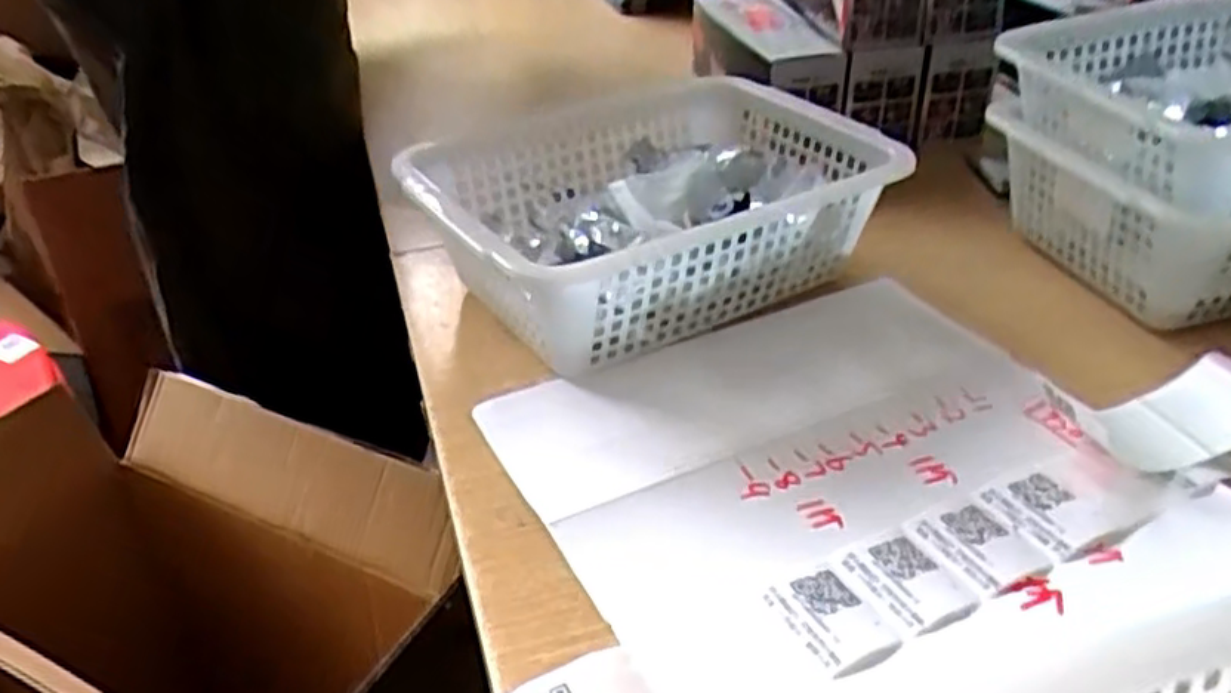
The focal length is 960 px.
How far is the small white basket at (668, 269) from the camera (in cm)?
61.4
